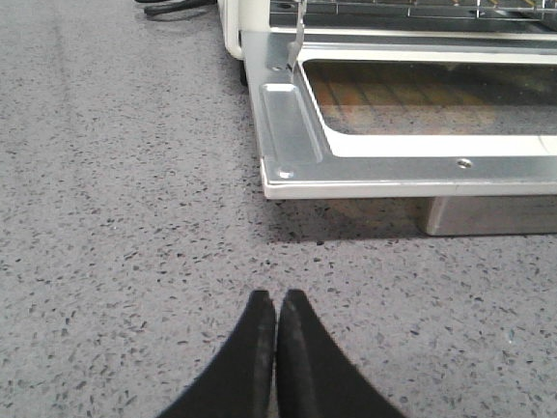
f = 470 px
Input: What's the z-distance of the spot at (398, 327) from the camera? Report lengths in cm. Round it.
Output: 17
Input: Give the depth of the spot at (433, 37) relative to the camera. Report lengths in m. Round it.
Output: 0.31
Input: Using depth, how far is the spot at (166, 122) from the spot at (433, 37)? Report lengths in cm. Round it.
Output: 18
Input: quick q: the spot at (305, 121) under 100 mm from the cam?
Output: no
